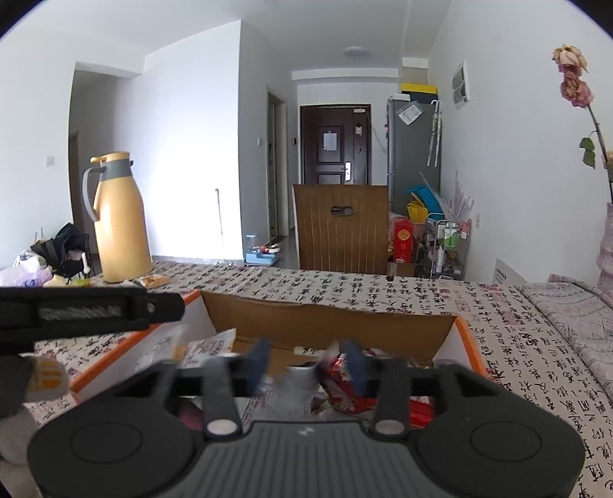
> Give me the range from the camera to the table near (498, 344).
33.2 centimeters
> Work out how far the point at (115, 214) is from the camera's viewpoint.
52.7 centimeters
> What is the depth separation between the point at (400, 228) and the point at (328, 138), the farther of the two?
247.0 centimeters
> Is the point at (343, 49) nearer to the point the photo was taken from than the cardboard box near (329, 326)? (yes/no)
no
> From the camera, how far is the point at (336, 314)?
31.8 centimeters
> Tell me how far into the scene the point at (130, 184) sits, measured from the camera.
54.8 centimeters
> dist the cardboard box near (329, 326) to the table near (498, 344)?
24.9 centimeters
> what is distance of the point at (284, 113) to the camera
359.5 centimeters
